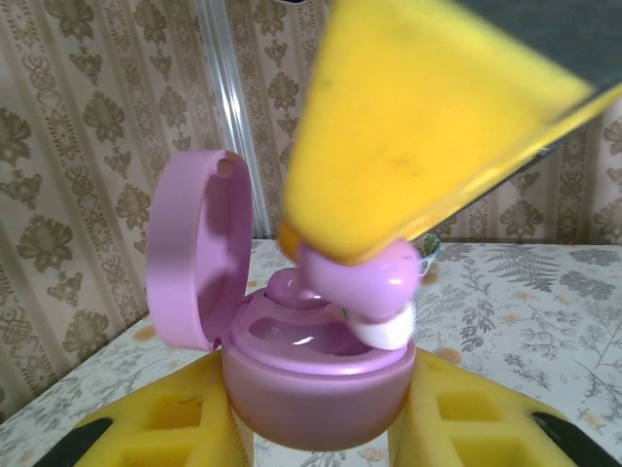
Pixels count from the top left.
Question: Between the spot at pixel (80, 370) and the purple charging case at pixel (316, 384), which is nearer the lens?
A. the spot at pixel (80, 370) B. the purple charging case at pixel (316, 384)
Answer: B

Question: Which has the larger depth value, the spot at pixel (35, 218) or the spot at pixel (588, 214)?
A. the spot at pixel (35, 218) B. the spot at pixel (588, 214)
Answer: B

Question: For the spot at pixel (515, 369) and the spot at pixel (137, 296), which is farther from the camera?
A. the spot at pixel (515, 369) B. the spot at pixel (137, 296)
Answer: B

Question: Where along the depth axis is the spot at pixel (294, 129), counting from the camera?
A. 228.6 cm B. 132.2 cm C. 44.2 cm D. 76.4 cm
Answer: D

Question: Please determine how far apart the purple charging case at pixel (316, 384) and the spot at pixel (588, 214) are.
A. 23.1 cm B. 40.8 cm C. 72.2 cm D. 13.0 cm
Answer: C

Question: Where along the depth axis is the spot at pixel (287, 125), counting from the camera?
A. 131.2 cm B. 76.6 cm C. 224.8 cm
Answer: B

